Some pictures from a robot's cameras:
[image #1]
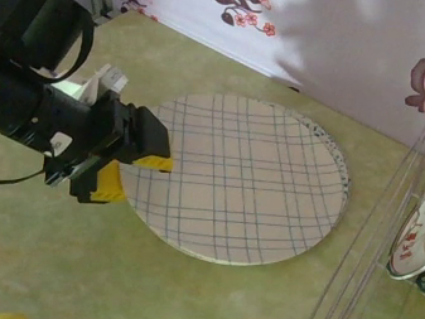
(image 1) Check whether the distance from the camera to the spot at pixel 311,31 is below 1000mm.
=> Yep
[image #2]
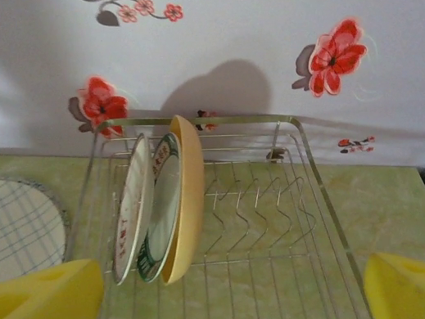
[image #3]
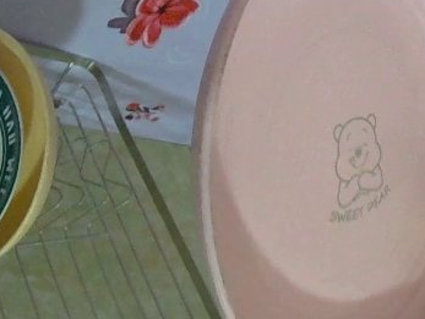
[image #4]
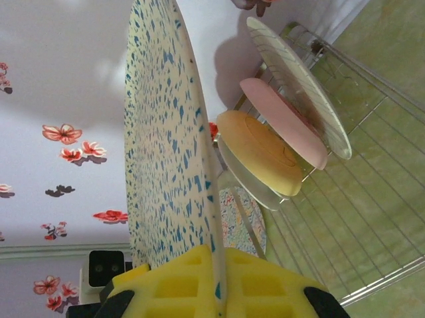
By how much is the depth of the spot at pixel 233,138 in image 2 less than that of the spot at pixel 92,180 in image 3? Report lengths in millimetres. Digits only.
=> 121
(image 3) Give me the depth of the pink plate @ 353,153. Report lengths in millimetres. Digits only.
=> 204
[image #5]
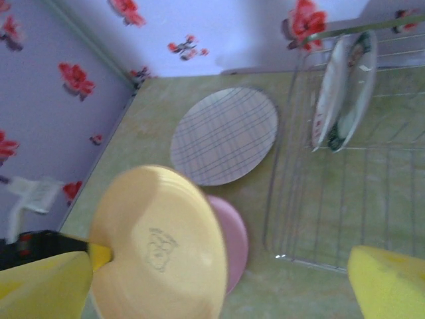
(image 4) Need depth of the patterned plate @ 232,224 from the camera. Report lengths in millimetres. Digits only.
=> 657
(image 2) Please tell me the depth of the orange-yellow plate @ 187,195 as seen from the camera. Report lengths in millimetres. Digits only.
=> 300
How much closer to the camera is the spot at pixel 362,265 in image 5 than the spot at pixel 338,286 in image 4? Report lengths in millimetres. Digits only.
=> 343
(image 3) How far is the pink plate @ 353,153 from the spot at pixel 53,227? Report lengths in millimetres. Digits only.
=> 439
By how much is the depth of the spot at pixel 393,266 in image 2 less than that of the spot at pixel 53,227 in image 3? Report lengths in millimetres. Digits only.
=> 485
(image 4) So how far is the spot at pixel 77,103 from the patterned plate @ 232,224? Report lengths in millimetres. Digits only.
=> 442
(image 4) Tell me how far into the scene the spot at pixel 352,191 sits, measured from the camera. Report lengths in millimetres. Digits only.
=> 430
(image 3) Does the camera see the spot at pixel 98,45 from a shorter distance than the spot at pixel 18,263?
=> Nope
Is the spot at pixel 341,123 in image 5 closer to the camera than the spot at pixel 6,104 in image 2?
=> Yep
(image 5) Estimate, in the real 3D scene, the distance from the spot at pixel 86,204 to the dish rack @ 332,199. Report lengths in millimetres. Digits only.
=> 607
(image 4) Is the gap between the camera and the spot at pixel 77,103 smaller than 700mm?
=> Yep
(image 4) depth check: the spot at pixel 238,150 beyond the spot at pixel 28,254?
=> Nope
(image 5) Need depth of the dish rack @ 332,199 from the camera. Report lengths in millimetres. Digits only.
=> 429
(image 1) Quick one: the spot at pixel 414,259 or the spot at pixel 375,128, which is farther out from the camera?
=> spot at pixel 375,128
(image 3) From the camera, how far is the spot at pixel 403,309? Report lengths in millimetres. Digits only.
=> 219
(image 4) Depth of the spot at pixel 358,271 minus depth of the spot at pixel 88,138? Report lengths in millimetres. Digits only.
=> -137
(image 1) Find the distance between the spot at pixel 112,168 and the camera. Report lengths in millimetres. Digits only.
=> 494
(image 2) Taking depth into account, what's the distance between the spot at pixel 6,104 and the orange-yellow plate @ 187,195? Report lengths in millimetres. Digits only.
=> 343
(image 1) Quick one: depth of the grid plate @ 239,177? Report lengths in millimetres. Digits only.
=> 573
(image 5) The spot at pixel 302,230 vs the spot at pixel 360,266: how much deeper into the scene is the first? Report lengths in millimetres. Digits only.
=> 340
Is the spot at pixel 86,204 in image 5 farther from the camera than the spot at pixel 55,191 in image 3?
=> Yep
